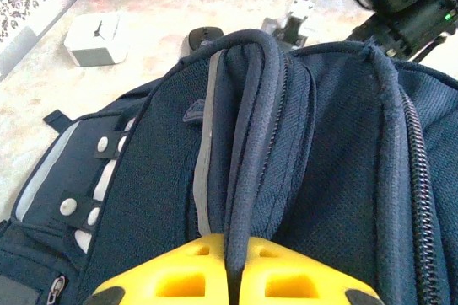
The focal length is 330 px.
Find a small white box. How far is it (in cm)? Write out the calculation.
Pixel: (95, 41)
Endpoints: (64, 42), (125, 37)
Size in the image = sqrt((125 - 64)^2 + (42 - 37)^2) = 61 px
Actual size ≈ 9.3 cm
Distance = focal length * actual size / size in the image = 330 * 9.3 / 61 = 50.3 cm
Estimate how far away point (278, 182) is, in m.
0.10
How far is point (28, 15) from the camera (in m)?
0.57
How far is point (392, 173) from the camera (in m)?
0.09
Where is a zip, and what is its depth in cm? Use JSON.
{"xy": [428, 299], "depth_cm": 8.3}
